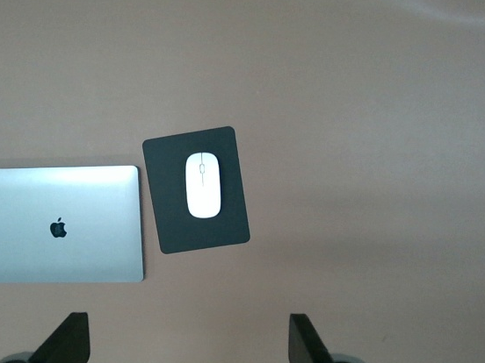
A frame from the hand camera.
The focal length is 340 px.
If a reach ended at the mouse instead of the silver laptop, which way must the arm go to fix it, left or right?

left

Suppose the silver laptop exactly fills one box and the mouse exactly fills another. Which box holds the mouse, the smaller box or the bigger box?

the smaller box

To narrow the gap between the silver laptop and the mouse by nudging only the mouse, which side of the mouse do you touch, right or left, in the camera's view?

right

